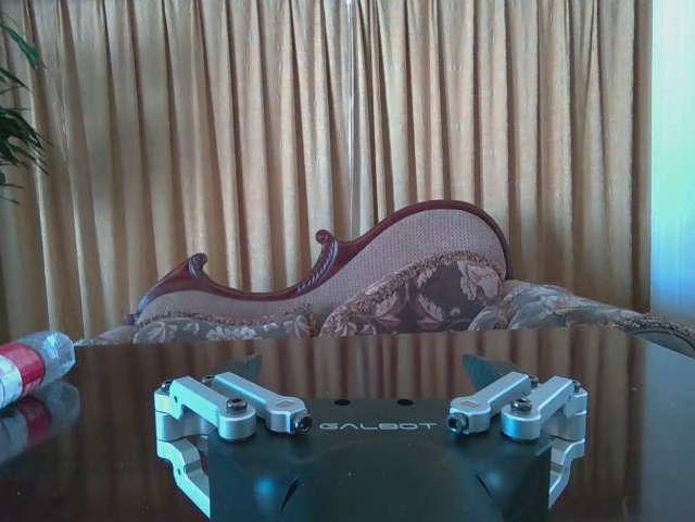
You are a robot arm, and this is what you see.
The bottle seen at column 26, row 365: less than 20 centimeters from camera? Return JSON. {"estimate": false}
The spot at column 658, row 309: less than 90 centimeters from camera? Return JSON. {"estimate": false}
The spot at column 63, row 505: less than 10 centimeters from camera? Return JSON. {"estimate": false}
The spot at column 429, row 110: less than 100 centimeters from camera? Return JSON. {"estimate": false}
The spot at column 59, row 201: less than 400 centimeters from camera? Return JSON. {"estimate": true}
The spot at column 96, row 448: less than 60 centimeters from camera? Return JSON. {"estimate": true}
